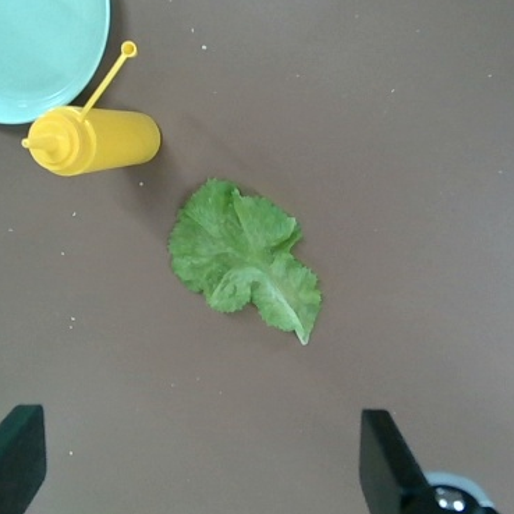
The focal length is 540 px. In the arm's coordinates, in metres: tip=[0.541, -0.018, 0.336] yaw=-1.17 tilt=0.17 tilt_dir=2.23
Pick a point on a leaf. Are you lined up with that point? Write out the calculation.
Leaf: pixel (248, 258)
Going straight down, the gripper lands at: (286, 235)
Offset right in the picture ≈ -0.035 m
Offset up in the picture ≈ -0.023 m
Picture right, in the arm's axes = (cos(yaw), sin(yaw)) = (cos(-1.17), sin(-1.17)) = (0.390, -0.921)
Picture up, in the arm's axes = (-sin(yaw), cos(yaw)) = (0.921, 0.390)
Move = offset right · picture right + offset up · picture up = -0.035 · (0.390, -0.921) + (-0.023) · (0.921, 0.390) = (-0.035, 0.023) m
Target = tip + move = (0.541, -0.018) + (-0.035, 0.023) = (0.506, 0.005) m
Length of the move = √((-0.035)² + 0.023²) = 0.042 m
Lined up (within 0.02 m)? 0.042 ≥ 0.02, so no
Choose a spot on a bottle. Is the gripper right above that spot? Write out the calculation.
Bottle: pixel (95, 139)
Going straight down, the gripper lands at: (286, 235)
Offset right in the picture ≈ -0.120 m
Offset up in the picture ≈ 0.086 m
Picture right, in the arm's axes = (cos(yaw), sin(yaw)) = (cos(-1.17), sin(-1.17)) = (0.390, -0.921)
Picture up, in the arm's axes = (-sin(yaw), cos(yaw)) = (0.921, 0.390)
Move = offset right · picture right + offset up · picture up = -0.120 · (0.390, -0.921) + 0.086 · (0.921, 0.390) = (0.032, 0.144) m
Target = tip + move = (0.541, -0.018) + (0.032, 0.144) = (0.573, 0.126) m
Length of the move = √(0.032² + 0.144²) = 0.148 m
Lined up (within 0.02 m)? 0.148 ≥ 0.02, so no
